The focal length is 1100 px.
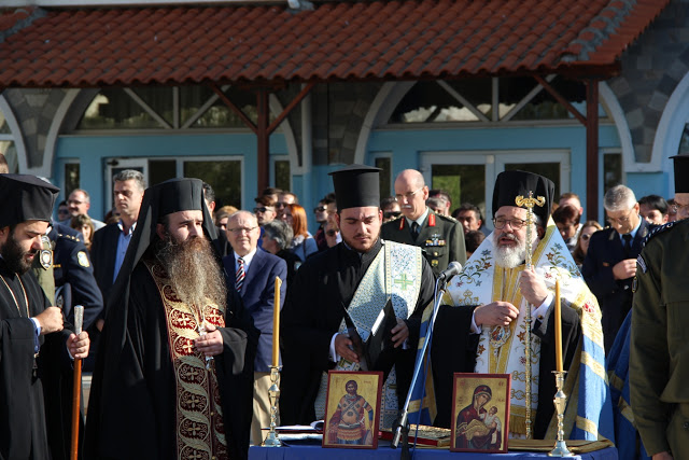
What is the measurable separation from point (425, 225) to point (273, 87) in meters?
5.43

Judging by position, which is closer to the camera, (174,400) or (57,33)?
(174,400)

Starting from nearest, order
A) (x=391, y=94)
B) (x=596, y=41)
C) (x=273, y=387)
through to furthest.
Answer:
(x=273, y=387) → (x=596, y=41) → (x=391, y=94)

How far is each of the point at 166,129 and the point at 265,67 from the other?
10.3 ft

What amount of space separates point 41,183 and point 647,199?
531 centimetres

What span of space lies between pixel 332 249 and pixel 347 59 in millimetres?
7537

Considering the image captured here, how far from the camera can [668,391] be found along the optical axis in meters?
4.12

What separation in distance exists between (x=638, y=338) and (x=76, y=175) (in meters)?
13.2

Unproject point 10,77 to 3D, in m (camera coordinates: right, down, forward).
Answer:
(-4.30, -1.97, 14.17)

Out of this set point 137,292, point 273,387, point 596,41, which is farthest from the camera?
point 596,41

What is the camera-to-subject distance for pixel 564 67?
39.7 feet

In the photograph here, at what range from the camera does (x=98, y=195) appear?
16.2 meters

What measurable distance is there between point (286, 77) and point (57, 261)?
20.3 feet

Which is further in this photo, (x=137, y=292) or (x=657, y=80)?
(x=657, y=80)

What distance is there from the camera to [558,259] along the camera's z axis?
17.8 ft

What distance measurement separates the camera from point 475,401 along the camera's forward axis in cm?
462

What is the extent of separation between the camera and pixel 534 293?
5.04 m

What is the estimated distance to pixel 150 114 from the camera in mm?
16109

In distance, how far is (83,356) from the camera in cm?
538

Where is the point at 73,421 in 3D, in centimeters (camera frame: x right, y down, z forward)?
(-134, 95, 543)

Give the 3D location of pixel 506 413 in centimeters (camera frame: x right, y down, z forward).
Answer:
(67, 76, 455)

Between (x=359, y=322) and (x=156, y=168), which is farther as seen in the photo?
(x=156, y=168)

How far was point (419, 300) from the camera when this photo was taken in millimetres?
5820
